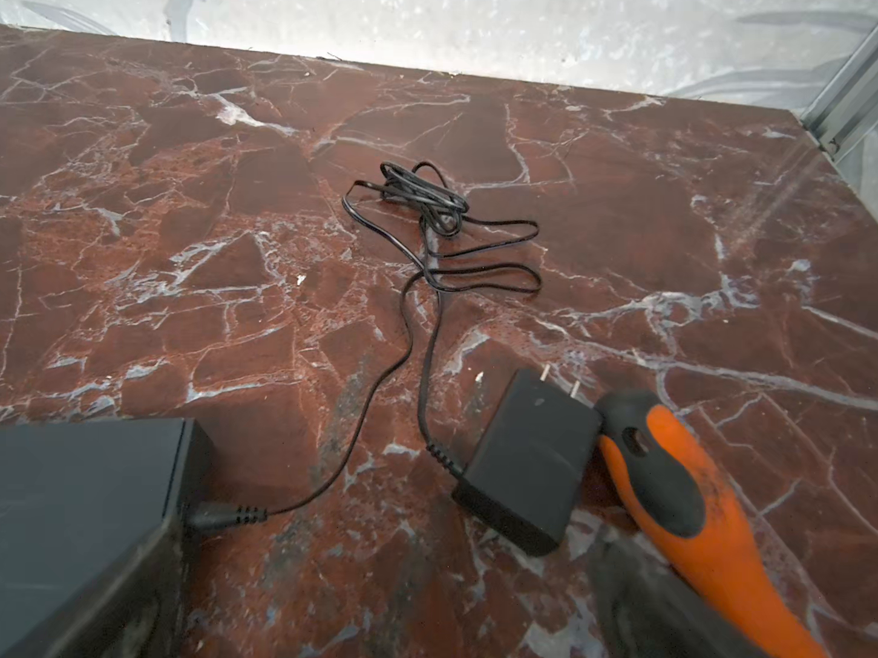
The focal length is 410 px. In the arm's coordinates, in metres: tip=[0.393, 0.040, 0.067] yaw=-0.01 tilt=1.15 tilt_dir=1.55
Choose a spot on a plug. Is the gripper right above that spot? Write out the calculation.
Plug: pixel (520, 481)
Where the gripper would land: (371, 582)
Offset right in the picture ~ 0.049 m
Offset up in the picture ~ 0.023 m
Picture right, in the arm's axes = (cos(yaw), sin(yaw)) = (cos(-0.01), sin(-0.01)) = (1.000, -0.010)
Picture up, in the arm's axes = (-sin(yaw), cos(yaw)) = (0.010, 1.000)
Move = offset right * picture right + offset up * picture up = 0.049 * (1.000, -0.010) + 0.023 * (0.010, 1.000) = (0.049, 0.023) m
New position = tip + move = (0.393, 0.040) + (0.049, 0.023) = (0.442, 0.063) m
Length of the move = sqrt(0.049**2 + 0.023**2) = 0.054 m
Lined up (within 0.02 m)? 0.054 >= 0.02, so no
